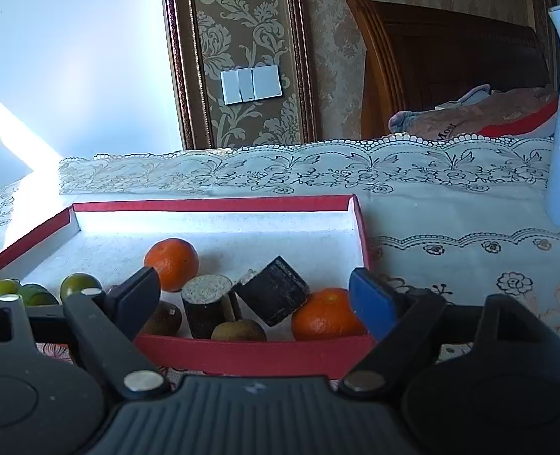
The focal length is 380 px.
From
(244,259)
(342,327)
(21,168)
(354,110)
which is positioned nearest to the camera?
(342,327)

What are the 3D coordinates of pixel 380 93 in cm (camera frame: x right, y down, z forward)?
(33.2, -42.7, 114.7)

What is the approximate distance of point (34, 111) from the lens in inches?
29.99

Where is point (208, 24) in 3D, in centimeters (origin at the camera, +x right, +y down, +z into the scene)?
(-17.8, -51.2, 84.6)

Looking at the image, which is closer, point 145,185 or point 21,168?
point 145,185

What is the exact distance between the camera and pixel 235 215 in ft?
1.189

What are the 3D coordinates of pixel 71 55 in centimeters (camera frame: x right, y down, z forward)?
(-51.7, -41.4, 75.9)

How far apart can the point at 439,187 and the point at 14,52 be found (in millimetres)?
955

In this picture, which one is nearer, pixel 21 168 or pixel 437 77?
pixel 21 168

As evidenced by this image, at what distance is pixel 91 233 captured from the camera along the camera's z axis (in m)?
0.391

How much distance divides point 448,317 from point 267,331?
0.155 m

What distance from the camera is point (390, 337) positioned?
74 mm

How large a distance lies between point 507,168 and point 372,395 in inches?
19.84

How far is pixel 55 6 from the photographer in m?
0.689

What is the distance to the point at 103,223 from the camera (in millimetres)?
388

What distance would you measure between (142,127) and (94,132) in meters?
0.126

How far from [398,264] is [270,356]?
14.8 cm

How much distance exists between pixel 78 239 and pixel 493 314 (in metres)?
0.407

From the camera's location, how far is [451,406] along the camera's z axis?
0.052 metres

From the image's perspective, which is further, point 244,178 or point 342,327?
point 244,178

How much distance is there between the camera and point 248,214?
36.0cm

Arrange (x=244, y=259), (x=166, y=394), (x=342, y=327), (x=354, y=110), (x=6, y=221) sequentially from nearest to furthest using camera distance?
(x=166, y=394)
(x=342, y=327)
(x=244, y=259)
(x=6, y=221)
(x=354, y=110)

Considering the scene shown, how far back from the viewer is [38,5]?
666 millimetres
